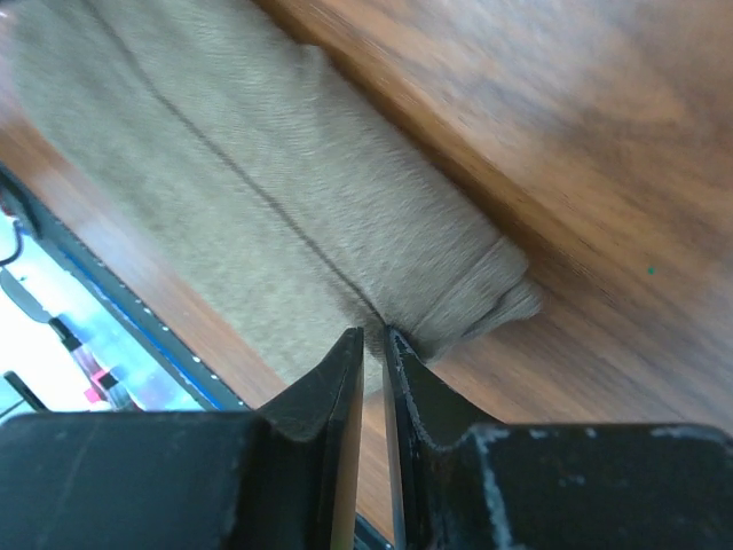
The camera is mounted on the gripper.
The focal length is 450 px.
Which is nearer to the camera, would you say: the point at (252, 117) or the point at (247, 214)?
the point at (252, 117)
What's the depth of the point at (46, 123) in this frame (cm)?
23.3 centimeters
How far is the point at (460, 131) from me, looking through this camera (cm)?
11.2 centimeters
